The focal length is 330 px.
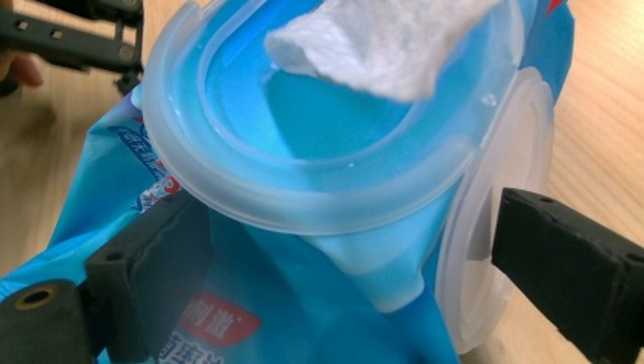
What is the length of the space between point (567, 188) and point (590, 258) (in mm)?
98

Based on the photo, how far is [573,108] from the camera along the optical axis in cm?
16.5

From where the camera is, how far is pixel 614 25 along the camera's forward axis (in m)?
0.198

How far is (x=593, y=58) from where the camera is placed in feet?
0.602

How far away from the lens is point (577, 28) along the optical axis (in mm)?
199

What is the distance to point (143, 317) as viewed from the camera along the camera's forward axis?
6.1cm

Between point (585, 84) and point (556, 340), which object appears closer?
point (556, 340)

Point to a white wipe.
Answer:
[380,38]

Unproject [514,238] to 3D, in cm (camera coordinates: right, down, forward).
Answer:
(4.6, 1.4, 7.8)

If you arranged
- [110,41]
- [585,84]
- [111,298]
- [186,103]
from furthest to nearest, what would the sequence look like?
[585,84], [110,41], [186,103], [111,298]

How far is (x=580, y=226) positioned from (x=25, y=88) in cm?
27.7

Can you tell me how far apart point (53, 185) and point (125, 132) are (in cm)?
8.7

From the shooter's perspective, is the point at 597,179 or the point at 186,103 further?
the point at 597,179

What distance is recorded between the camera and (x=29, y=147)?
0.568 ft

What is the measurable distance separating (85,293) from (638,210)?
187mm

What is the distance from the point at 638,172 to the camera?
0.469 feet

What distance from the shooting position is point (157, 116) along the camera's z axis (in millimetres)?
88

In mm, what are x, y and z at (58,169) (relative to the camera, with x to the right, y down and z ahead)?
(-132, -6, 164)
